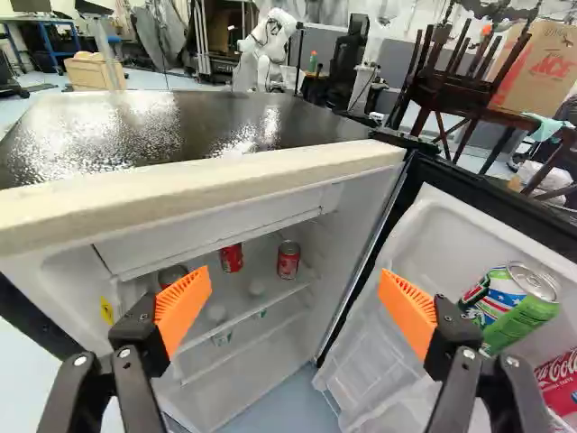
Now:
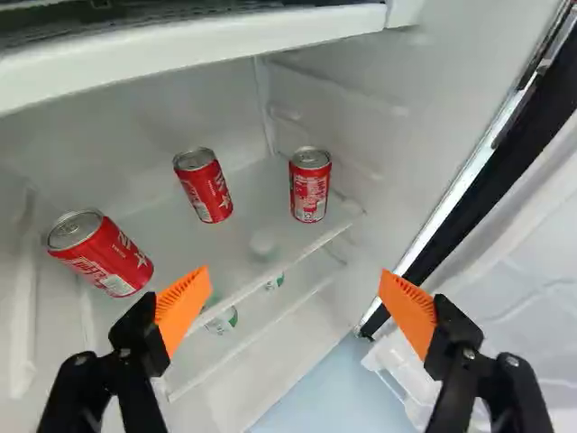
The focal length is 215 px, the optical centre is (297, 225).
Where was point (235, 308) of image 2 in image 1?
[232, 328]
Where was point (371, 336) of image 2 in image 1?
[322, 364]
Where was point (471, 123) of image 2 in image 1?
[355, 251]
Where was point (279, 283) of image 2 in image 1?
[262, 315]
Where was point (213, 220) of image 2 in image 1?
[231, 270]
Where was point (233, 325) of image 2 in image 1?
[229, 339]
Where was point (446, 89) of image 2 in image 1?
[347, 236]
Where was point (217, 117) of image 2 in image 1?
hidden
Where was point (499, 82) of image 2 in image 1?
[361, 241]
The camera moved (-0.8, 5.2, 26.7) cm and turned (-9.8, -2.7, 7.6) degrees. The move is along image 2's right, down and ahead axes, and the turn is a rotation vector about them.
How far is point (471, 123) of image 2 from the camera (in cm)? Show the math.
In image 1: (355, 251)
Lens distortion: small
Without the rotation = (355, 251) rotated by (9.8, 2.7, -7.6) degrees = (366, 206)
Parallax in x = 366 - 471 = -105 px
Pixels from centre = 366 - 297 = 69 px
Depth = (focal length * move right - pixels from centre * move ahead) / parallax = (215 * (-0.8) - 69 * 26.7) / (-105) = (-172 - 1842.3) / (-105) = -2014.3 / (-105) = 19.2 cm
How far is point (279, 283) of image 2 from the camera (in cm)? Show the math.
In image 1: (262, 315)
Lens distortion: small
Without the rotation = (262, 315) rotated by (9.8, 2.7, -7.6) degrees = (283, 277)
Parallax in y = 277 - 283 = -6 px, too small to triangulate
Estimated depth ~ 44.4 cm
